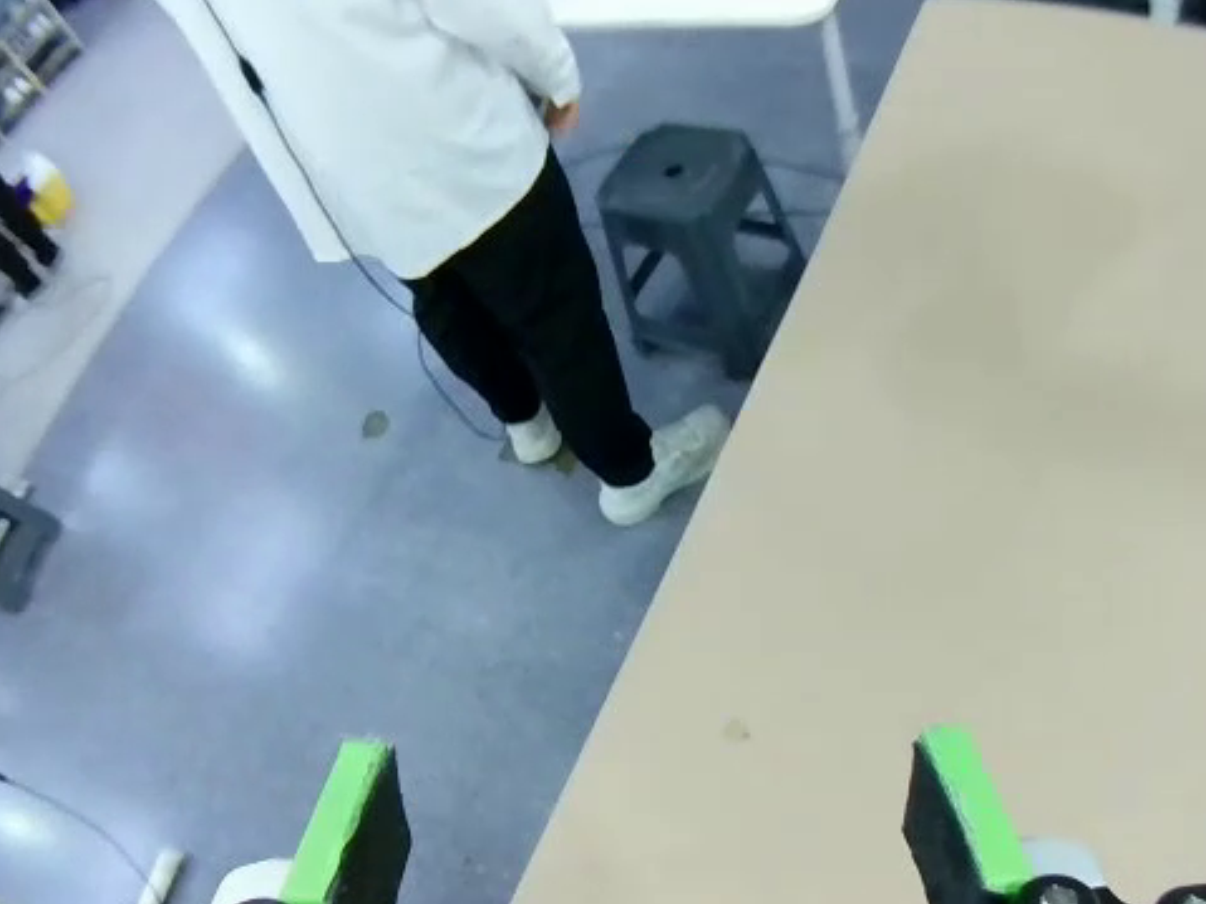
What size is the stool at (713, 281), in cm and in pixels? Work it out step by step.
Physical span ≈ 54.8 cm
Edge pixels: (673, 123), (738, 377)
Span in pixels = √((738 − 673)² + (377 − 123)²) = 262 px
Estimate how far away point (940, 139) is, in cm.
86.9
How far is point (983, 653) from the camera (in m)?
0.608
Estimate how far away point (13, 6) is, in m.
3.518
